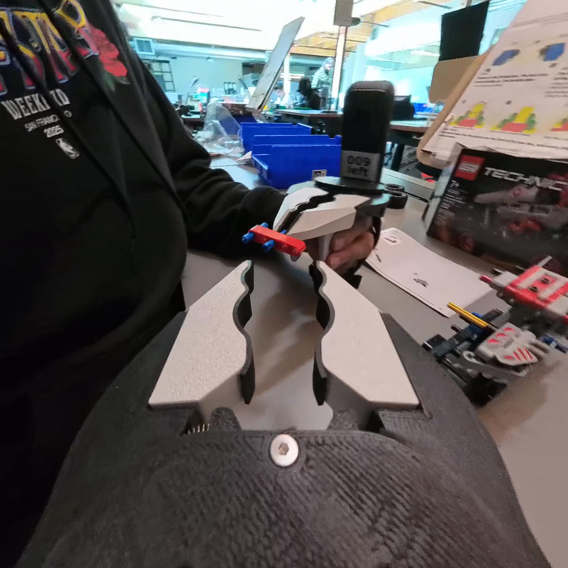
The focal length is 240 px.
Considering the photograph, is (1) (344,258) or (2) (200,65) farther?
(2) (200,65)

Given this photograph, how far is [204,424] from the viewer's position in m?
0.07

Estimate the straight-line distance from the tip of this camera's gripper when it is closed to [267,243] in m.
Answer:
0.02

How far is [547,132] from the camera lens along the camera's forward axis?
37.6 centimetres

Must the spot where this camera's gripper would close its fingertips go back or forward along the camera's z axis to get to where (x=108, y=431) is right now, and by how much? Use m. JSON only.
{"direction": "back", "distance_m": 0.097}

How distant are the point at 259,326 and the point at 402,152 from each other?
2778mm

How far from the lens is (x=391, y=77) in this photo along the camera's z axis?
4730 millimetres

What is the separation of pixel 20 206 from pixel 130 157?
0.382 ft

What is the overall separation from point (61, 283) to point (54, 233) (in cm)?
4.0

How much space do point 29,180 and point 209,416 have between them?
0.749 feet

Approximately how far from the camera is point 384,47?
4.79m

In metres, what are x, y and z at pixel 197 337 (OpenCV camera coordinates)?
(-0.029, 0.018, 0.081)

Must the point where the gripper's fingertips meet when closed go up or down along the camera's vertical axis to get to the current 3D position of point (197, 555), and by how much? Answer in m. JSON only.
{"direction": "down", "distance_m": 0.057}

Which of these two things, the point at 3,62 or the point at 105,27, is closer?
the point at 3,62

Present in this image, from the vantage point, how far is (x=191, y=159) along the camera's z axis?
0.39 meters

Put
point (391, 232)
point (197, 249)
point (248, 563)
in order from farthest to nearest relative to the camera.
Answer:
point (391, 232)
point (197, 249)
point (248, 563)

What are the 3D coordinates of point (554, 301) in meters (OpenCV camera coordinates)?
(0.177, 0.011, 0.155)

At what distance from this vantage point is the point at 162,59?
474.3 cm

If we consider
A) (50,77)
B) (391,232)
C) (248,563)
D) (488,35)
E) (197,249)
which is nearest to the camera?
(248,563)

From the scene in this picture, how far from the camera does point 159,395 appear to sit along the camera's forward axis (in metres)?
0.06

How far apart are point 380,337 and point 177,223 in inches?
11.16

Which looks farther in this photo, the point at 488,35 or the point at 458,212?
the point at 488,35

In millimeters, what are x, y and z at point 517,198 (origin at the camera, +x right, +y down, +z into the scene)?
(310, -114, 316)

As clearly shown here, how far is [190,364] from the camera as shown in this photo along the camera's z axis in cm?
7.2

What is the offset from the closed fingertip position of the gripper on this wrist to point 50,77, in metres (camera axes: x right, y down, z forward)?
(-0.184, -0.149, 0.036)

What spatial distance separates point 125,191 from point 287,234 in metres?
0.20

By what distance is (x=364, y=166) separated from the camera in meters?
0.25
